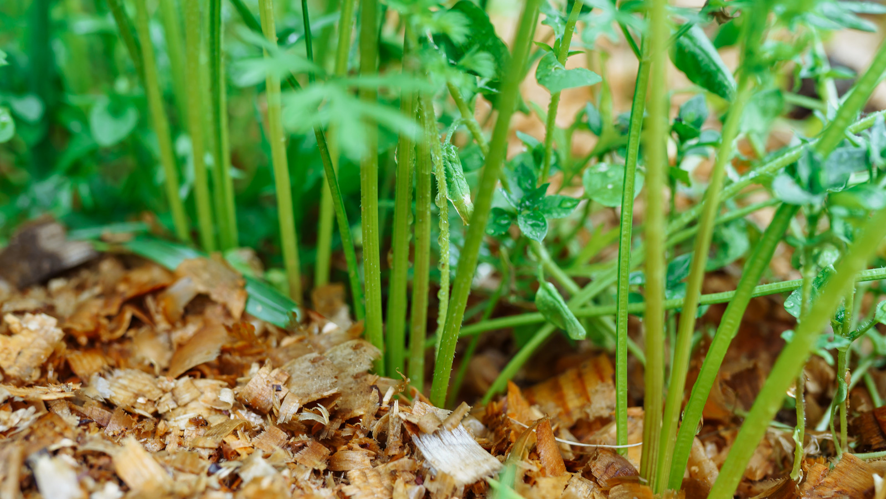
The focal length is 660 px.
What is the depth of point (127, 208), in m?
0.318
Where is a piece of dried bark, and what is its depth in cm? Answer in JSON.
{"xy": [577, 392], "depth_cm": 23.0}
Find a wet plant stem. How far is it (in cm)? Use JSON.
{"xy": [695, 283], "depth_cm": 15.0}
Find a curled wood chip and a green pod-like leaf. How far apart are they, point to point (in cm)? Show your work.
Curled wood chip: at (454, 452), depth: about 17.7 cm
Green pod-like leaf: at (457, 184), depth: about 17.7 cm
Offset across the image: about 7.2 cm
Depth offset = 17.7 - 17.7 = 0.0 cm
Total distance = sqrt(offset across the image^2 + depth offset^2) = sqrt(7.2^2 + 0.0^2) = 7.2 cm
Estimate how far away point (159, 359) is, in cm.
22.6
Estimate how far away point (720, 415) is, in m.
0.219
